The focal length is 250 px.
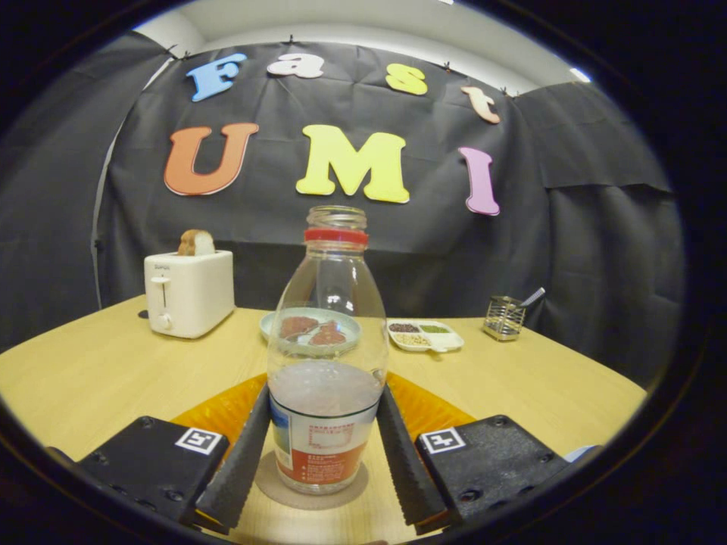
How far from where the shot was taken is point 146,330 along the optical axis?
337mm

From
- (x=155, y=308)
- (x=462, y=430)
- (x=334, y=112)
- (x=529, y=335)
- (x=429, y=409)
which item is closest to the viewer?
(x=462, y=430)

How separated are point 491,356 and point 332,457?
42.7 cm

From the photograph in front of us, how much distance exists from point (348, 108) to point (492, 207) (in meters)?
0.635

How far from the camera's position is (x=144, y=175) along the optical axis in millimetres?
513

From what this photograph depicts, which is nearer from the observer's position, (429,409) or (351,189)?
(429,409)

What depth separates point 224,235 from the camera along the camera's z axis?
0.600 metres

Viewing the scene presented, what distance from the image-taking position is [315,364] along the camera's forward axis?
0.096 meters

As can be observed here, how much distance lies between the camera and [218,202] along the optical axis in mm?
592

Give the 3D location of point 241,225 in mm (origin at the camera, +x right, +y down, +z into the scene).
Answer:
(-329, -151, 610)

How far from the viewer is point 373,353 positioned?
0.349ft

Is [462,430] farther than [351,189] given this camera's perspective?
No

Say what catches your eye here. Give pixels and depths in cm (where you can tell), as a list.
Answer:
- clear glass bottle (327, 356)
- white divided dish (425, 335): 49.2 cm
- wooden table (96, 371)
- wire utensil holder (503, 316)
- white toaster (189, 291): 32.7 cm
- round brownish coaster (354, 492)

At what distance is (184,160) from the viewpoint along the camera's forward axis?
55.2cm

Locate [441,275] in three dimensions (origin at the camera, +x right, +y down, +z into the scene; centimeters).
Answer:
(24.5, 1.0, 75.5)

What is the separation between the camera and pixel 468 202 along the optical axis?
0.766 m

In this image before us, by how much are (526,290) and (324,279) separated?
102.3 centimetres

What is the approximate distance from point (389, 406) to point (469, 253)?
0.769 meters
